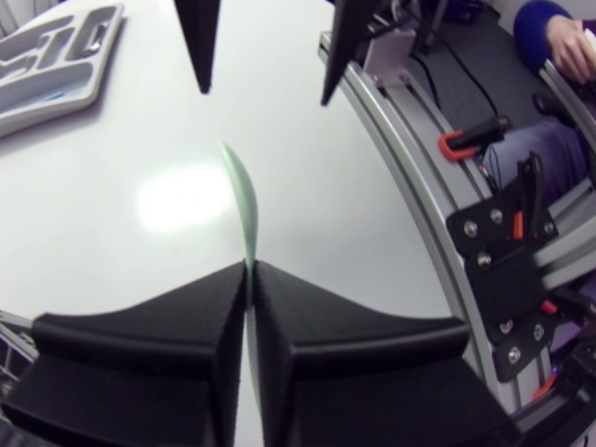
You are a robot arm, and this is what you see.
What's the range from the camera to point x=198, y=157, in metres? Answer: ~0.280 metres.
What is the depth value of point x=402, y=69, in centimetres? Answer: ~30.8 centimetres.
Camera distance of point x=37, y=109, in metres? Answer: ~0.243 metres.
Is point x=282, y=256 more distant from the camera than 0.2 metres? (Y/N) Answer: Y.
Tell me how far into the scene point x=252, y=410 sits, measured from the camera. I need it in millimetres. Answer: ~198 millimetres.
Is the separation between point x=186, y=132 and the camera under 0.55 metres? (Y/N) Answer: Y.
